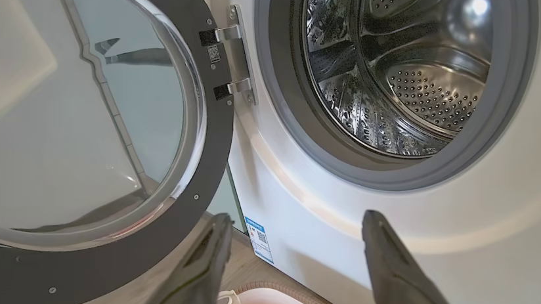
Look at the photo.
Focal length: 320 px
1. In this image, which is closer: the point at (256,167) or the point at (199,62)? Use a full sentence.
Of the point at (199,62) and the point at (256,167), the one nearer the lens is the point at (199,62).
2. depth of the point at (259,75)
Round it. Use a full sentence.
Relative to the camera, the point at (259,75) sits at a depth of 0.49 m.
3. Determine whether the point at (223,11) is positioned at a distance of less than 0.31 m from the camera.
No
